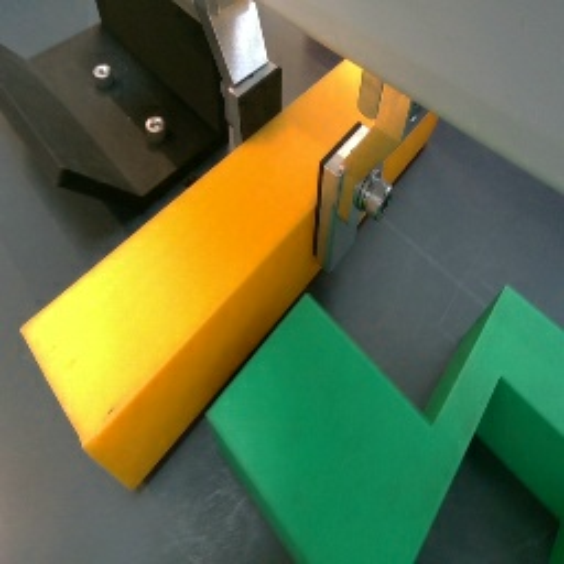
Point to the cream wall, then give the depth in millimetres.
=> This photo doesn't show any cream wall.
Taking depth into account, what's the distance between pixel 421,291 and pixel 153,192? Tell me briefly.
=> Around 133 millimetres, point to point.
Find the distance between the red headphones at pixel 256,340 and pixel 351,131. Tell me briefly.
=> I can't tell, because I don't see any red headphones.
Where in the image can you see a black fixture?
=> 124,100
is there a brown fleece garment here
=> No.
